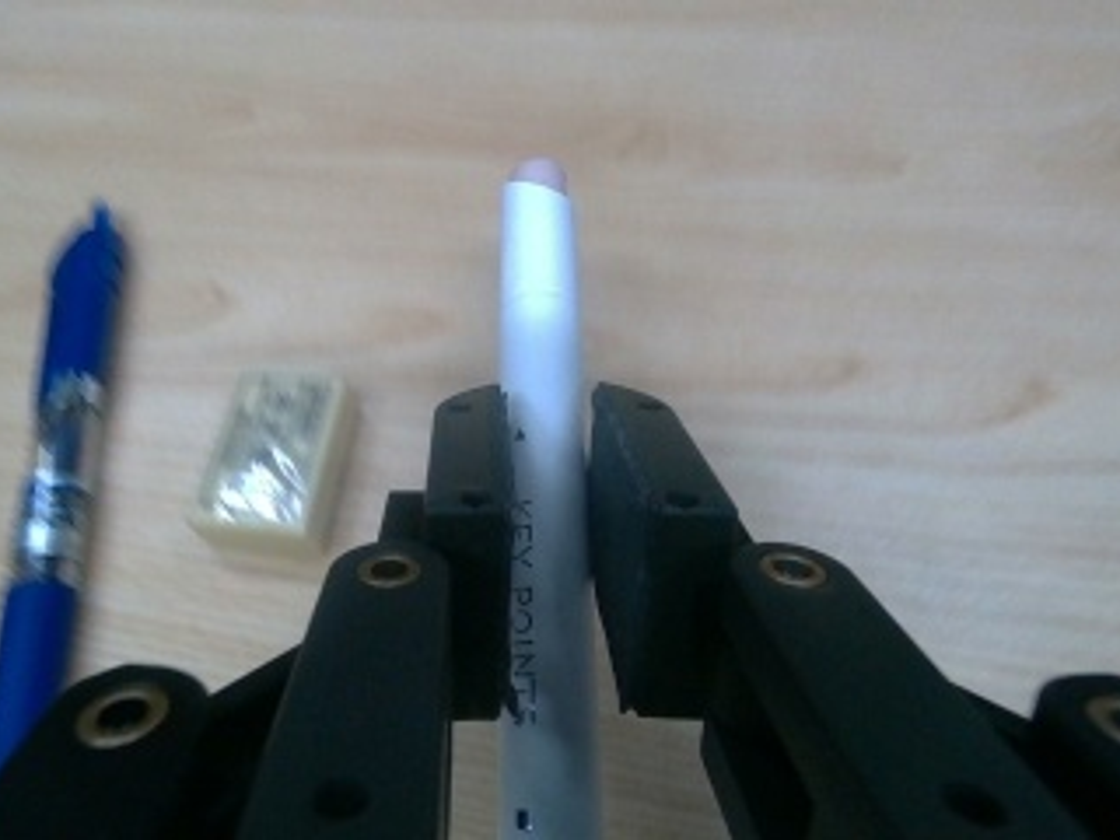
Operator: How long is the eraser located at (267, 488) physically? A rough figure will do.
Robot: Around 4 cm long.
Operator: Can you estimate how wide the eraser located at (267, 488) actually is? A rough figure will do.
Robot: I'd say 2 cm.
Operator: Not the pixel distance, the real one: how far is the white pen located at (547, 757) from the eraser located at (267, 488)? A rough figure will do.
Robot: About 7 cm.
